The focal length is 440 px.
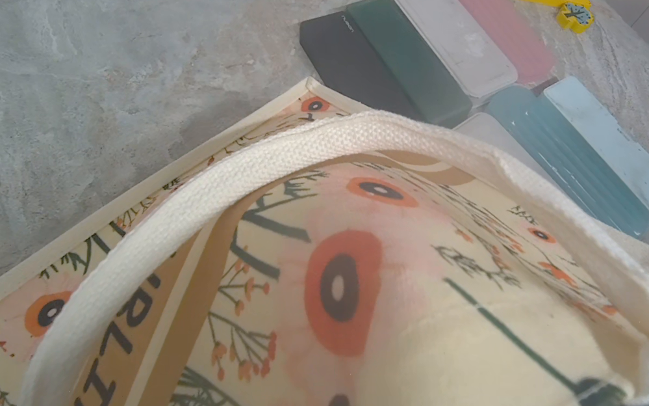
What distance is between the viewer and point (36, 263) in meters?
0.374

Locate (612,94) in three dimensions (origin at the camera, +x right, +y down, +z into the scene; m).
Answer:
(0.406, -0.142, 0.569)

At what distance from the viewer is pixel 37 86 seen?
45.6cm

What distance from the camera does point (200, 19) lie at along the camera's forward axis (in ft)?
1.710

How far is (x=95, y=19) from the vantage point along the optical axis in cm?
50.0

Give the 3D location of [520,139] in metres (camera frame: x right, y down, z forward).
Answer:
(0.232, -0.070, 0.492)

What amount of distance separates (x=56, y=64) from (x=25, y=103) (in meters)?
0.052

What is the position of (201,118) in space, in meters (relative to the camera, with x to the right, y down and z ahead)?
(-0.127, -0.085, 0.465)

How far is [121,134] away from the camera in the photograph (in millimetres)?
445

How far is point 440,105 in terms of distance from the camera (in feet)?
1.582

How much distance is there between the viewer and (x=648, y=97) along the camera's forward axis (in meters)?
0.577

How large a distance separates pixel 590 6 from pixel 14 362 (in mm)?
802

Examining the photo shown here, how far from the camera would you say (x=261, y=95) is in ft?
1.596

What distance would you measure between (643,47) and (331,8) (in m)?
0.495

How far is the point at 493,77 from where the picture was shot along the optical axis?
0.511m
